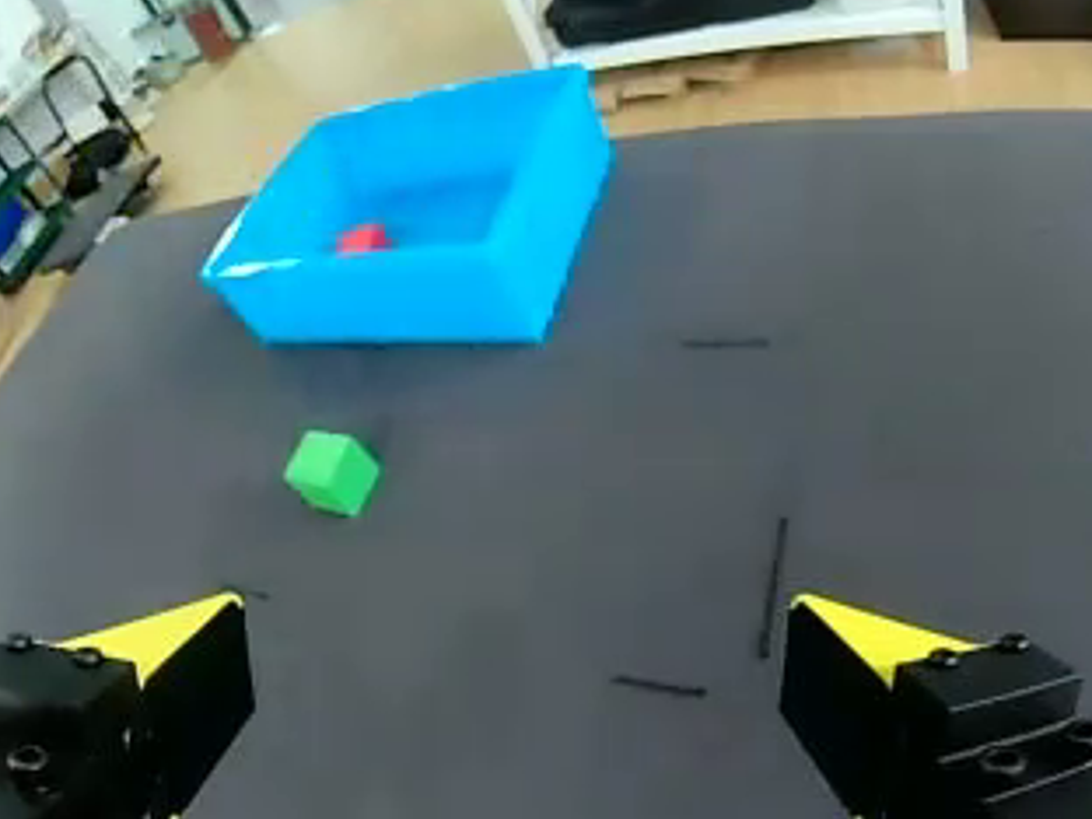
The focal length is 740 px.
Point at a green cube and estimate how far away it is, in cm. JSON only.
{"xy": [330, 474], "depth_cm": 34.7}
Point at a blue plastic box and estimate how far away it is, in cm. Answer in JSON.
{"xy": [488, 278], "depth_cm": 35.6}
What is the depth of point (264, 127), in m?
2.784
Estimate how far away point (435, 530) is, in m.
0.338
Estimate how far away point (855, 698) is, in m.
0.085
